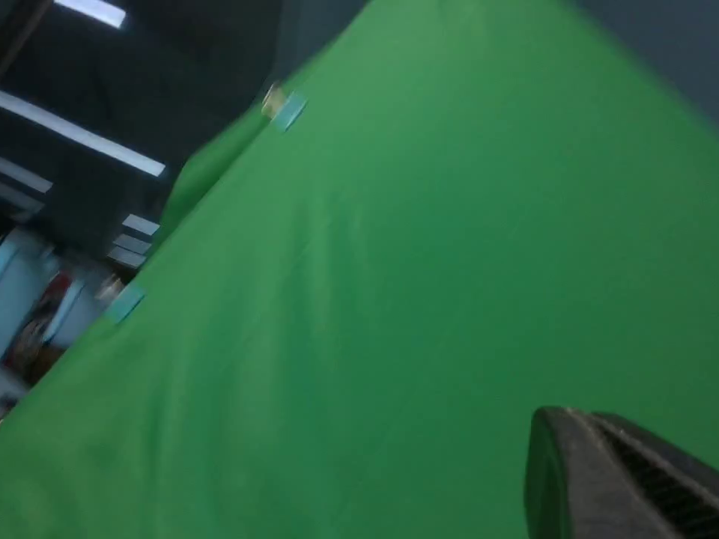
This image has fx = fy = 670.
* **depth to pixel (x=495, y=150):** 727 mm
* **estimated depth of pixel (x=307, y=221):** 702 mm
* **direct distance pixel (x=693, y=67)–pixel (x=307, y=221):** 1196 mm
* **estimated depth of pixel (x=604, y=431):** 105 mm
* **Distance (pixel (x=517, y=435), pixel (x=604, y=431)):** 611 mm
